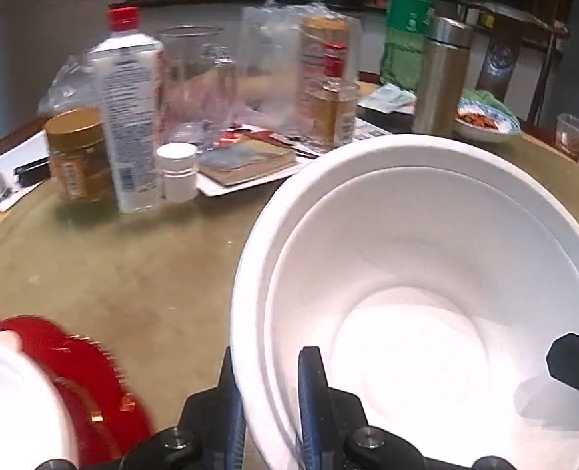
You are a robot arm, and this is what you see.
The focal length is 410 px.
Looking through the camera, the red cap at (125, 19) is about 34.4cm away.
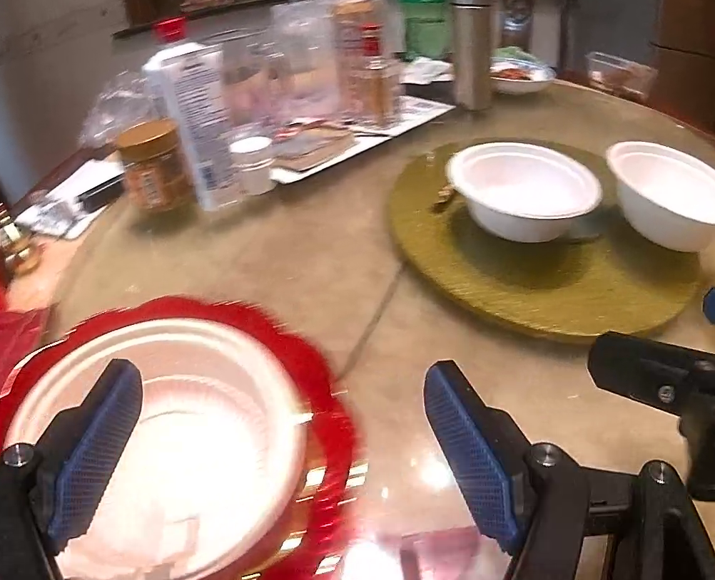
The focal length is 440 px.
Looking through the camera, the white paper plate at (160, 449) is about 20.6cm away.
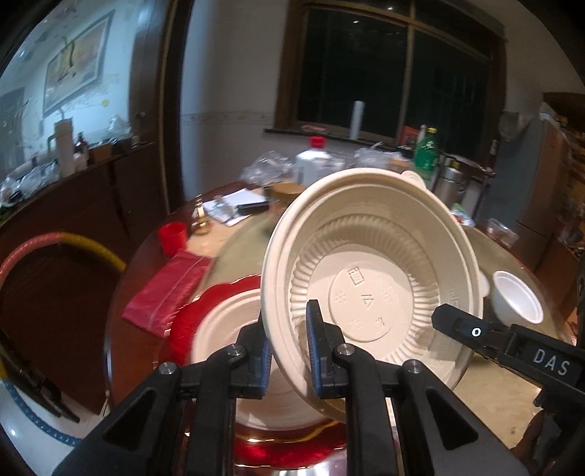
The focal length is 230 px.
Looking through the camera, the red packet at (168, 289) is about 29.4cm away.
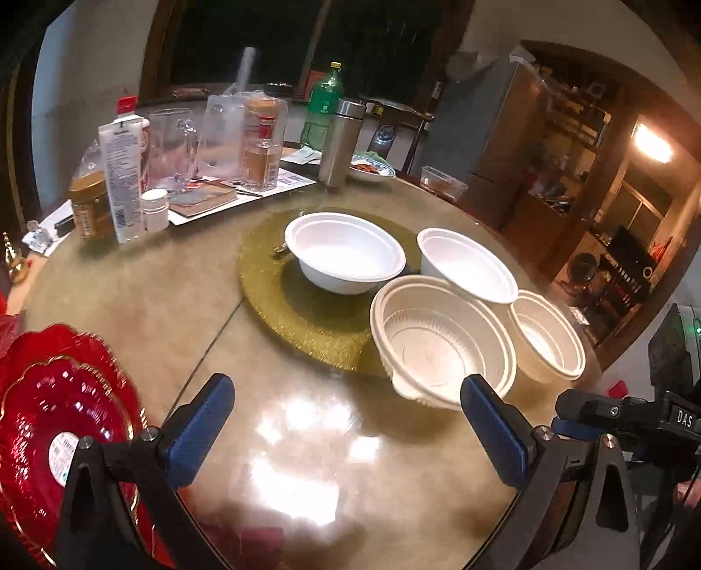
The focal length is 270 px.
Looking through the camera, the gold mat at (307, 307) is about 27.2cm away.
